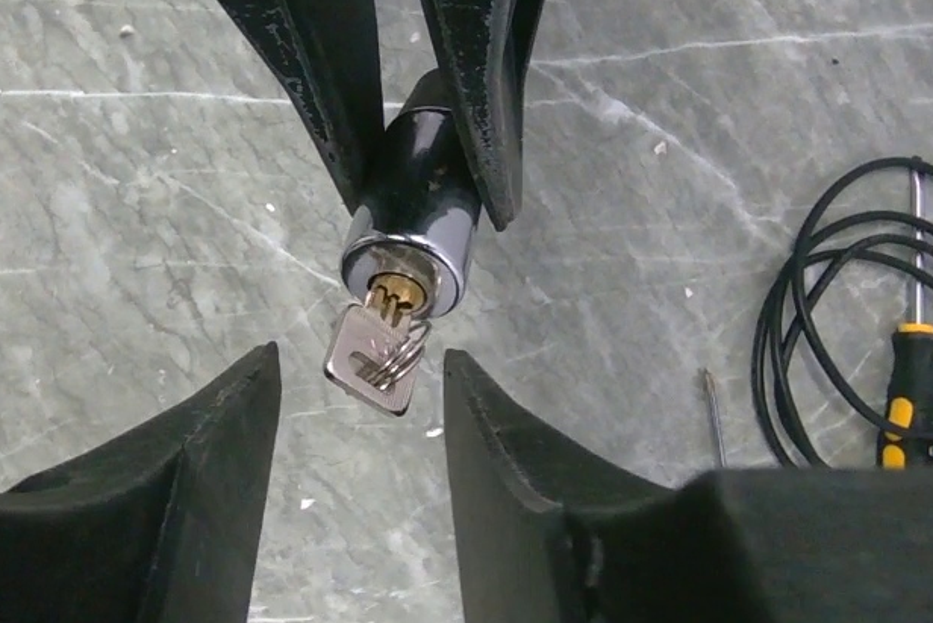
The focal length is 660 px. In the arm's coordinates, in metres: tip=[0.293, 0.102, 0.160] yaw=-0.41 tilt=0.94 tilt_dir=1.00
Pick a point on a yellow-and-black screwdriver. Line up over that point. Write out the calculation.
Yellow-and-black screwdriver: at (914, 394)
Going straight down, the gripper lands at: (359, 364)
Offset right in the image ≈ 0.328 m
Offset up in the image ≈ -0.031 m
Image right, in the arm's axes = (cos(yaw), sin(yaw)) = (cos(-0.41), sin(-0.41)) = (0.917, -0.399)
Image up, in the arm's axes = (-sin(yaw), cos(yaw)) = (0.399, 0.917)
Move = offset right * image right + offset up * image up = 0.328 * (0.917, -0.399) + (-0.031) * (0.399, 0.917) = (0.288, -0.159) m
New position = tip + move = (0.293, 0.102) + (0.288, -0.159) = (0.581, -0.057) m
Length of the move = sqrt(0.288^2 + (-0.159)^2) = 0.329 m
Lined up before the move (within 0.02 m)? 0.329 >= 0.02, so no
